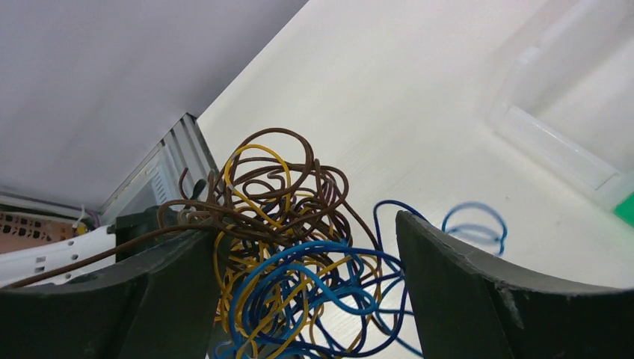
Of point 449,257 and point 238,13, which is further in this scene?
point 238,13

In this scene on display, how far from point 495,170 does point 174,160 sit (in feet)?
1.68

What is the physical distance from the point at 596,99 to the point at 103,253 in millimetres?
483

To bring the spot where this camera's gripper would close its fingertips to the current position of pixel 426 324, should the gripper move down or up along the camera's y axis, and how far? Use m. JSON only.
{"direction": "down", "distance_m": 0.032}

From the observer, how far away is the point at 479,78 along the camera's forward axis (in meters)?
0.35

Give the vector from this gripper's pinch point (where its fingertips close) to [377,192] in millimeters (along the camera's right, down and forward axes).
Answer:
(73, -3, 220)

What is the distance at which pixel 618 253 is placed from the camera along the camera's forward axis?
250 millimetres

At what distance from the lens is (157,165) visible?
0.61 metres

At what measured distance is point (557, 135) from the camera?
0.845 ft

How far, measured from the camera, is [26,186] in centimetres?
56.5

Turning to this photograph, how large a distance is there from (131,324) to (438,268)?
0.269ft

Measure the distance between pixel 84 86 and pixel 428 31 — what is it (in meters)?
0.51

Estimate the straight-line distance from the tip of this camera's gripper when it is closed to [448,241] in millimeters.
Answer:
64

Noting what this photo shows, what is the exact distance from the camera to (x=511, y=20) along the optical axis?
0.35 meters

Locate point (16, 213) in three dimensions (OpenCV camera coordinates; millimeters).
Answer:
(-529, 58, 568)

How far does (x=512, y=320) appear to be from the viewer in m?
0.06

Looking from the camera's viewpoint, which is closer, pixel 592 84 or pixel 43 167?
pixel 592 84

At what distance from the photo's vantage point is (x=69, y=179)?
59.7 cm

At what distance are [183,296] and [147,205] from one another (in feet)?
1.85

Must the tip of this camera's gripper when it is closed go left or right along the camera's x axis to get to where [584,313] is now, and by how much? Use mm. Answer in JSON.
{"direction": "right", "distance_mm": 41}

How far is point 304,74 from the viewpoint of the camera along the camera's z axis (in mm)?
486

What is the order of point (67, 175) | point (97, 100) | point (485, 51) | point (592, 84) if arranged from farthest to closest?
point (67, 175), point (97, 100), point (485, 51), point (592, 84)

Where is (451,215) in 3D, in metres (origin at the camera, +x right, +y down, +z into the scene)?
(0.135, 0.034, 0.321)

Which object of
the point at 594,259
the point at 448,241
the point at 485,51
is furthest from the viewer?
the point at 485,51

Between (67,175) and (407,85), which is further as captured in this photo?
(67,175)

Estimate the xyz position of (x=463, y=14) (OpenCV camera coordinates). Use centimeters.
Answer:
(17.6, -19.7, 38.0)

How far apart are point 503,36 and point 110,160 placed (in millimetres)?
662
